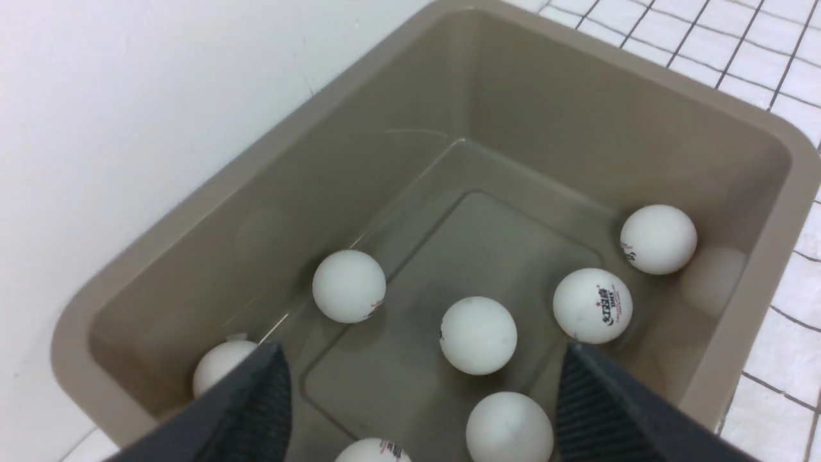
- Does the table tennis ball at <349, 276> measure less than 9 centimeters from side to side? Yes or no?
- Yes.
